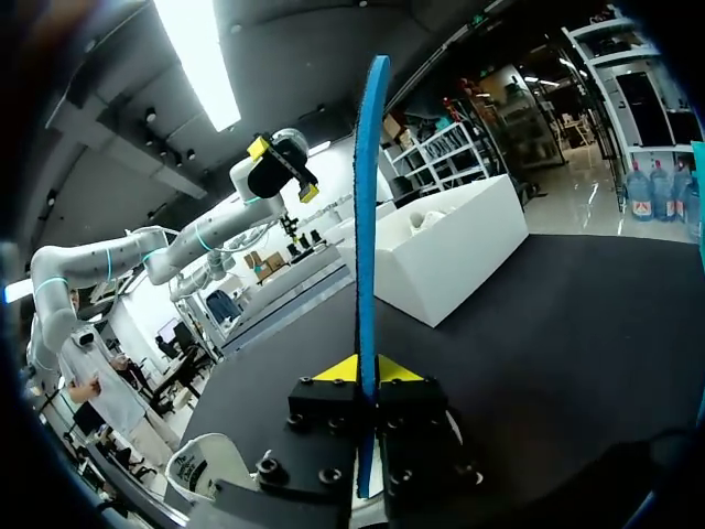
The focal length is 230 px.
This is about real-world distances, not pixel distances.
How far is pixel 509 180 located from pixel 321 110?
16.586 ft

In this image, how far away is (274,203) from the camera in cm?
52.2

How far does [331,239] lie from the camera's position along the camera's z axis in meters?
2.562

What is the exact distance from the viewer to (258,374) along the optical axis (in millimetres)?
506

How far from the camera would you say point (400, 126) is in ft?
12.598

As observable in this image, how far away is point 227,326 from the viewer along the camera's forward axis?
81.12 inches

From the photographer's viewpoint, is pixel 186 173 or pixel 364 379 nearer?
pixel 364 379

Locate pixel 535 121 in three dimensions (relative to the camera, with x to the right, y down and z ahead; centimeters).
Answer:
(336.6, -302.0, 301.2)

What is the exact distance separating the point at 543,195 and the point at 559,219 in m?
1.024

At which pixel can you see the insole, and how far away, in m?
(368, 211), 0.077 m

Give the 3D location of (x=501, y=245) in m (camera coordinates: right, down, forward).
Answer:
(0.242, -0.048, 0.373)

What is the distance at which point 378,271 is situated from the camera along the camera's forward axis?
16.29 inches

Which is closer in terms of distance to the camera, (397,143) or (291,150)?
(291,150)

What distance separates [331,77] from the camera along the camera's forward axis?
293.0cm

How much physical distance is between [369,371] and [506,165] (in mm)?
3431

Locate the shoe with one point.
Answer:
(210, 463)

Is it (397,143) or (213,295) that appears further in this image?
(397,143)

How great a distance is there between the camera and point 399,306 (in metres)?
0.440

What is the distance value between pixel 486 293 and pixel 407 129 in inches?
171.22
